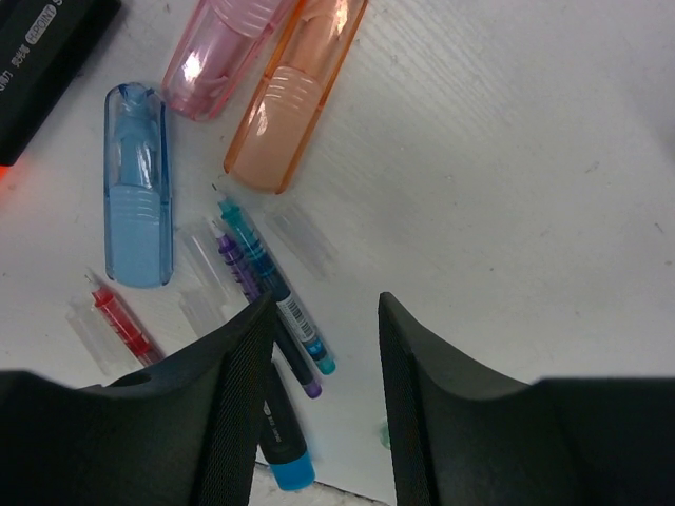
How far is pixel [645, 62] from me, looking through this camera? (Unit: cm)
About 17.3 cm.
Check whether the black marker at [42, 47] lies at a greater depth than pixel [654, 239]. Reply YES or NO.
NO
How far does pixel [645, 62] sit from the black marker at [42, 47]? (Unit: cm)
approx 22.9 cm
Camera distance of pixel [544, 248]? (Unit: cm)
Maybe 21.6 cm.
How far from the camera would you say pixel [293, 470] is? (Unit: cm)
Looks like 25.7 cm.
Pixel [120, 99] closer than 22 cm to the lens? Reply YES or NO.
YES
